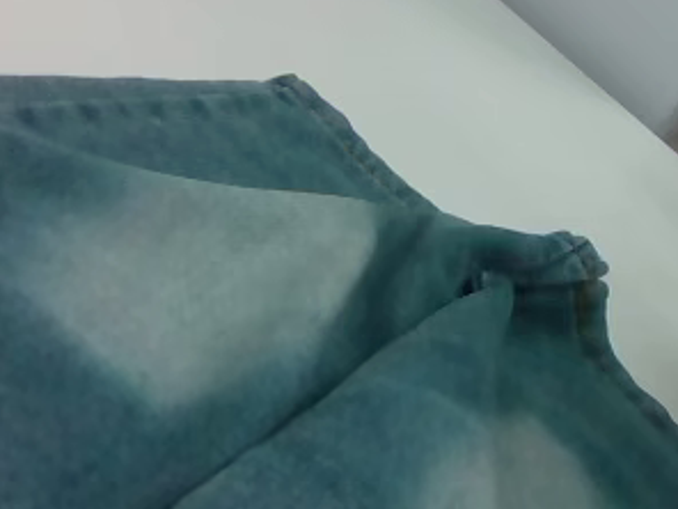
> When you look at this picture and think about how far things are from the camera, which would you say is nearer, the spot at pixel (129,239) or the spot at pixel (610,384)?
the spot at pixel (129,239)
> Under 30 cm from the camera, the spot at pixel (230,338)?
no
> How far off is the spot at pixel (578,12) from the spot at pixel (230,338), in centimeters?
54.3 cm
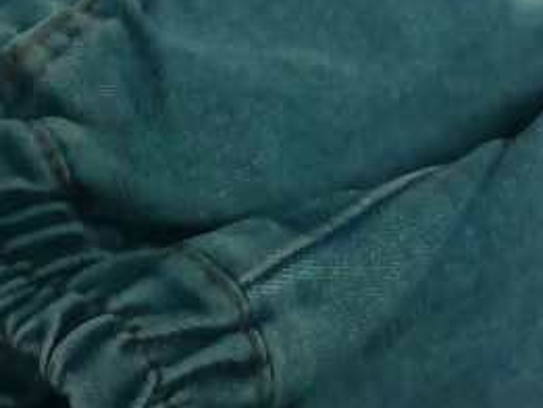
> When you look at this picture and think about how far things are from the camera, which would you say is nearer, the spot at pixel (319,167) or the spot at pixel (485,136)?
the spot at pixel (319,167)
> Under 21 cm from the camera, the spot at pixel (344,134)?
no
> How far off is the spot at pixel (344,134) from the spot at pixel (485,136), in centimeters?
5.0 cm
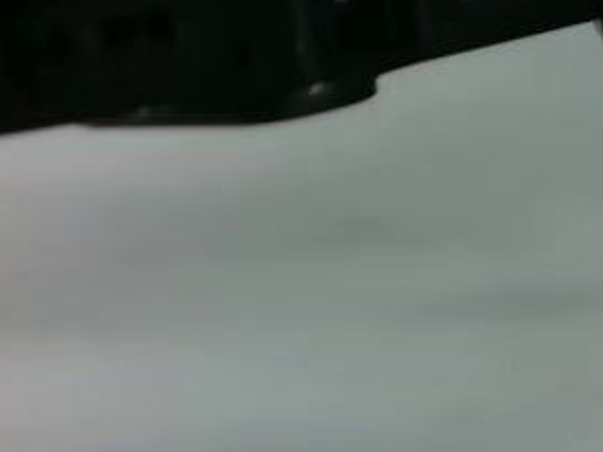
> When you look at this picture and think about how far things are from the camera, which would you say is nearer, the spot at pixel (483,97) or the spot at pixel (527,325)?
the spot at pixel (527,325)
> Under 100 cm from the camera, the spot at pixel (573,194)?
yes
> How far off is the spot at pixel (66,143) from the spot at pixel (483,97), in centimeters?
13.2 cm
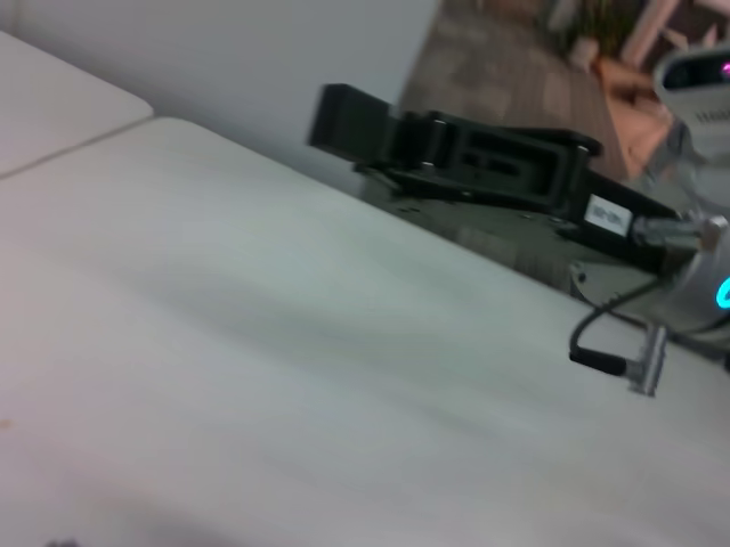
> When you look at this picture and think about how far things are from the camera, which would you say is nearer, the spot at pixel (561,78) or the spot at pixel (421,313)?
the spot at pixel (421,313)
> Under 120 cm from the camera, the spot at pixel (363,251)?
yes
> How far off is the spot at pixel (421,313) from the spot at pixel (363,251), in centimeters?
8.1 cm
